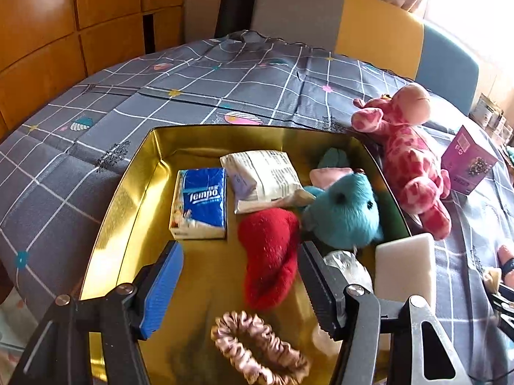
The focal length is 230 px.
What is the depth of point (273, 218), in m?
0.191
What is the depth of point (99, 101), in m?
0.430
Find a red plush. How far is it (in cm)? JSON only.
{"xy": [268, 234], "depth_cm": 18.3}
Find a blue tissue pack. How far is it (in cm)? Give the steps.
Location: (199, 206)
Endpoints: (172, 204), (225, 203)
Apparent size = √((225 - 172)² + (204 - 203)²) = 53 px
Real size ≈ 5.3 cm
Distance from the camera = focal length × real size / apparent size = 230 × 5.3 / 53 = 23.0 cm
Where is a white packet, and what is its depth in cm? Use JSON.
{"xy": [264, 179], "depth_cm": 22.8}
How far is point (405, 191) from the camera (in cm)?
19.5
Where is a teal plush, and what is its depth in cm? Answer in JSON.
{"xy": [342, 217], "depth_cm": 17.7}
